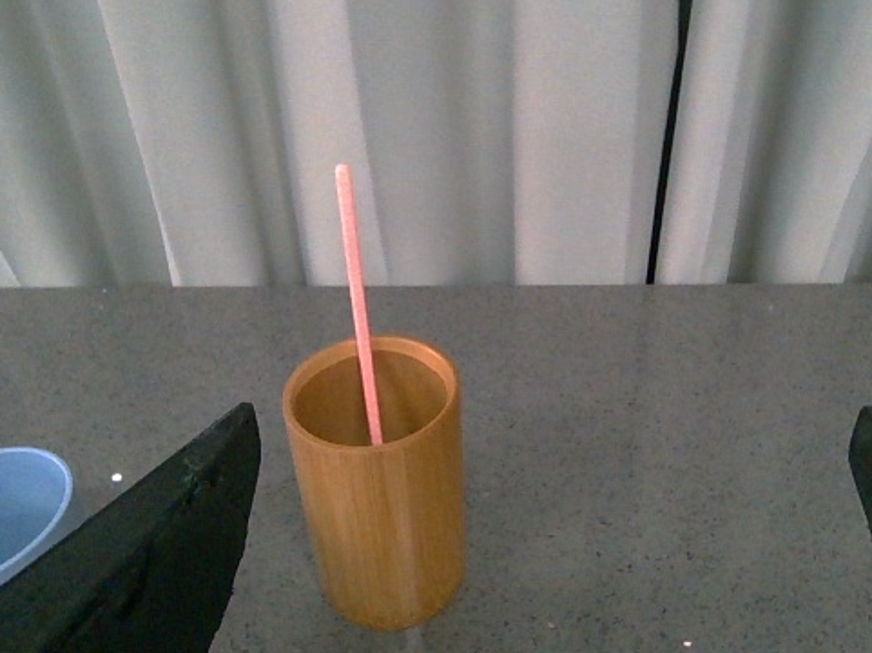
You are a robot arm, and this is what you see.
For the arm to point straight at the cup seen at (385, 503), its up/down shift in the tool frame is 0.18 meters down.
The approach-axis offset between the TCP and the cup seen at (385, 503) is 0.14 meters.
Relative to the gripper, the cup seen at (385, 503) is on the left.
